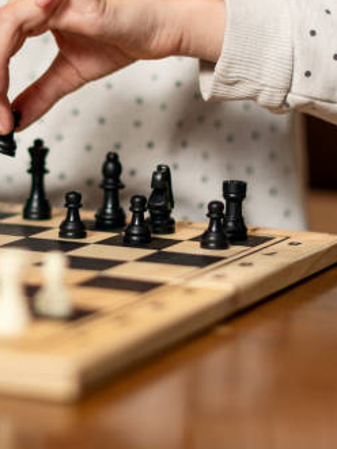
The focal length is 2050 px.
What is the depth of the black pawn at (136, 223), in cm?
141.5
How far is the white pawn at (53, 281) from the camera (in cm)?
123.6
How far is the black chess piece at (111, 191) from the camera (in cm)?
148.1
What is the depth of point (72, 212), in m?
1.44
